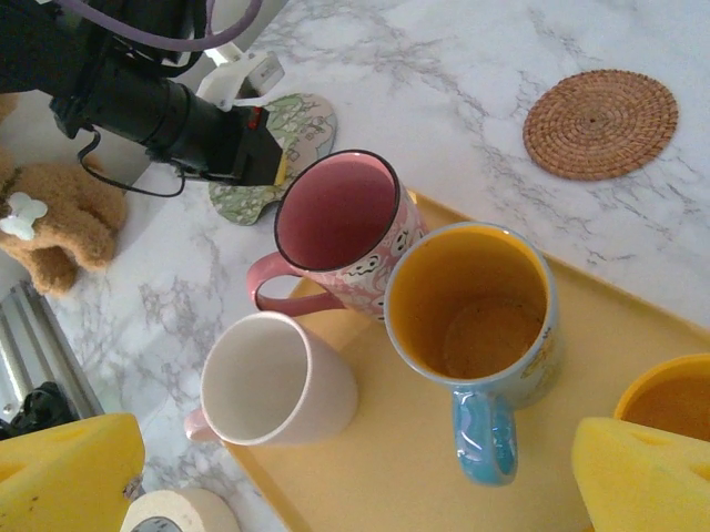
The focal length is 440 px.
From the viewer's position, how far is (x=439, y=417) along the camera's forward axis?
0.308m

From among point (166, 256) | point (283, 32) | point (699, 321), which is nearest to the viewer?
point (699, 321)

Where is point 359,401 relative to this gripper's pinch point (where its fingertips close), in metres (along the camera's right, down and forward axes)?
(0.003, 0.066, 0.244)

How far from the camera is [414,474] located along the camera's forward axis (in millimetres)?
299

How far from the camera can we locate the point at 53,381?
50.8cm

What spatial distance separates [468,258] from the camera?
0.256 meters

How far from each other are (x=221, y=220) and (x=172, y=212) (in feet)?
0.292

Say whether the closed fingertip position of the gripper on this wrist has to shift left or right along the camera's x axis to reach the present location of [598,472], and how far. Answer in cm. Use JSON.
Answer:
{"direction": "right", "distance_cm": 4.7}

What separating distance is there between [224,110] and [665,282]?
36.1 cm

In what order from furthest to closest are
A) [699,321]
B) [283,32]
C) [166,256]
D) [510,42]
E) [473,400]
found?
[283,32] > [166,256] > [510,42] > [699,321] > [473,400]

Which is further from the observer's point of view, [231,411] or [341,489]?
[341,489]

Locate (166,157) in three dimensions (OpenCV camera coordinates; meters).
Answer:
(-0.152, -0.091, 0.352)

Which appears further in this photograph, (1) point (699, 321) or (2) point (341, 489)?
(2) point (341, 489)

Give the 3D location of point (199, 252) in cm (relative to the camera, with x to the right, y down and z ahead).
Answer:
(-17.5, -2.0, 49.0)

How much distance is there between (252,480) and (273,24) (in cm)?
58.9

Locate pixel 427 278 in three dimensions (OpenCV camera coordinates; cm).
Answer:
(4.3, 0.5, 25.9)

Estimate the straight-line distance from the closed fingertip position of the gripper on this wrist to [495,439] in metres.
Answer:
0.134

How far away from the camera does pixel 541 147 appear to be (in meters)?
0.357

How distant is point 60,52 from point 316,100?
290 millimetres

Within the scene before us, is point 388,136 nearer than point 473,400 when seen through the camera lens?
No

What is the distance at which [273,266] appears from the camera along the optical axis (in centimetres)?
28.1

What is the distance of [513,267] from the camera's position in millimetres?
250

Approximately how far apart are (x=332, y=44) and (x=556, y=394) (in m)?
0.474

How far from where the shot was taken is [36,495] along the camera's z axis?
6.5 centimetres

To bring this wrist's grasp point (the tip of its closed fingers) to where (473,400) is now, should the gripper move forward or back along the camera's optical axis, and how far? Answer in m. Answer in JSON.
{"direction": "forward", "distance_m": 0.112}

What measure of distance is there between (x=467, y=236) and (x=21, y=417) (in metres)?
0.529

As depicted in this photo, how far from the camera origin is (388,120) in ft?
1.474
